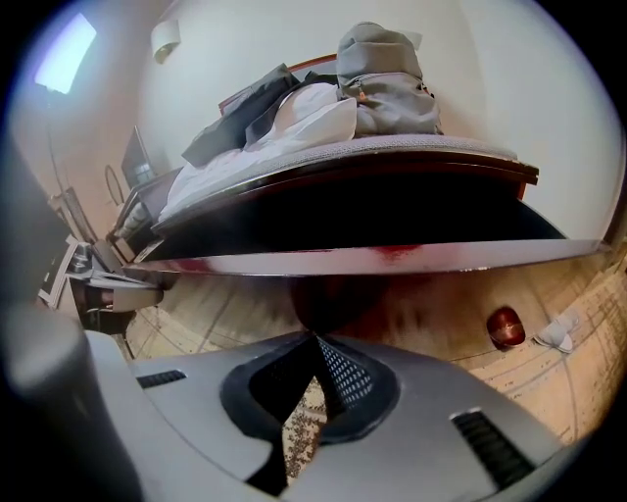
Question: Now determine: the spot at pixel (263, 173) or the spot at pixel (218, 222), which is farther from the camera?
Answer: The spot at pixel (218, 222)

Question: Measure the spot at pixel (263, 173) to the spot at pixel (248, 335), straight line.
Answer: Approx. 20.3 inches

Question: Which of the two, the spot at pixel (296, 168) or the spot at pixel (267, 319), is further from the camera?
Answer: The spot at pixel (267, 319)

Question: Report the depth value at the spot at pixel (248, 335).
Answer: Approx. 18.3 inches

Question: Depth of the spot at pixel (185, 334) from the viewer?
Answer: Approx. 20.1 inches

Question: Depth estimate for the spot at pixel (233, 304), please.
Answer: Approx. 22.1 inches

